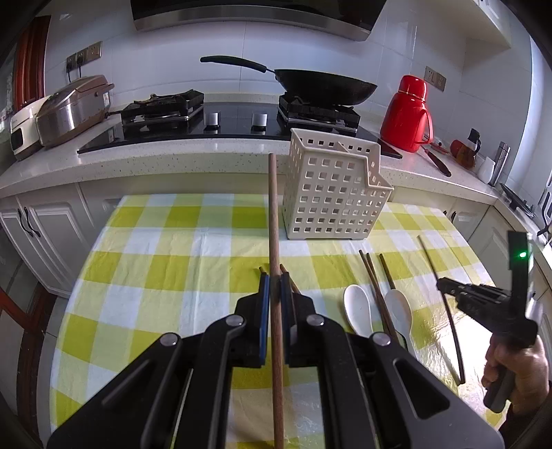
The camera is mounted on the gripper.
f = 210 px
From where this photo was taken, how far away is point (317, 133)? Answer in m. About 0.29m.
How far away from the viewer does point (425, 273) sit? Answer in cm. About 30cm.
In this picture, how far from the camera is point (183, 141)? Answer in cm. About 35cm.
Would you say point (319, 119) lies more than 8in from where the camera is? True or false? True.
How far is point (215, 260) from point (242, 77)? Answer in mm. About 782mm.
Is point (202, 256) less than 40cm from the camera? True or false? True.
